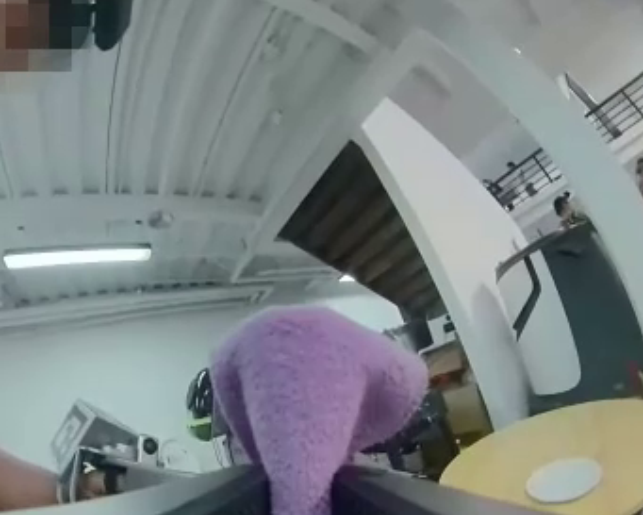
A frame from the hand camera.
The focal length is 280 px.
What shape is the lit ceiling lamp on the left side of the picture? The lit ceiling lamp is long and narrow, like a bar.
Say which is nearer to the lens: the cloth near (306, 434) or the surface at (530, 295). the cloth near (306, 434)
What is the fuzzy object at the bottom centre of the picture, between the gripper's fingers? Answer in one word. Cloth
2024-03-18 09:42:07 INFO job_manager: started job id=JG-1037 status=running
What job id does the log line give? The job id in the log line is JG-1037.
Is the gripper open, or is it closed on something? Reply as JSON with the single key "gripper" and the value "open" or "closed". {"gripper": "closed"}
